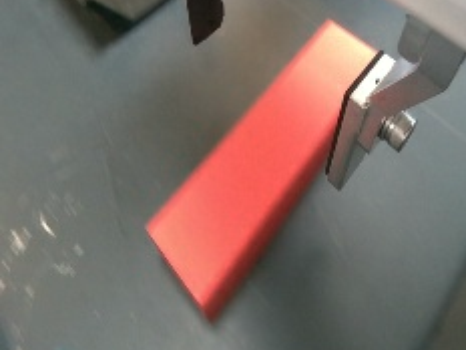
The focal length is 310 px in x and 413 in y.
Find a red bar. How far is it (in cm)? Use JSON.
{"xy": [219, 222], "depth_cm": 14.8}
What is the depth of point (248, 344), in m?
0.148
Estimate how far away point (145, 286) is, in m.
0.162
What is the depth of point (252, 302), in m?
0.156
